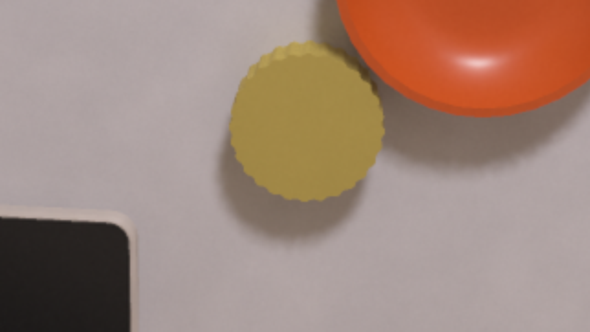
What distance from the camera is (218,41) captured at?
36.8 cm

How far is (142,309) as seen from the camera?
1.327ft

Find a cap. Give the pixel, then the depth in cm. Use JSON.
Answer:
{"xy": [306, 121], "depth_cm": 35.8}

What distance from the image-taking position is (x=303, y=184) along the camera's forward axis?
14.40 inches

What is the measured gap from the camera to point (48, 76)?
37.5 cm

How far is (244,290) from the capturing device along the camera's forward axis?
400mm

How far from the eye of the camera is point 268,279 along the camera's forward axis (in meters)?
0.40

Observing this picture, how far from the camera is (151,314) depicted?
40.5cm
